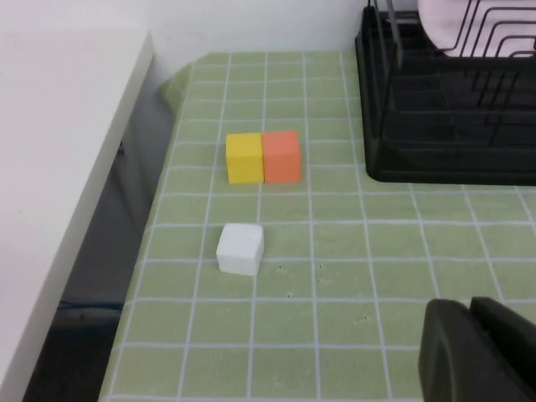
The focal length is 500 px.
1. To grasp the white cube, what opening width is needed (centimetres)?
4.0
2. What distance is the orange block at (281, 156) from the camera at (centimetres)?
49.0
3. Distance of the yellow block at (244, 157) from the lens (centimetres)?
49.1
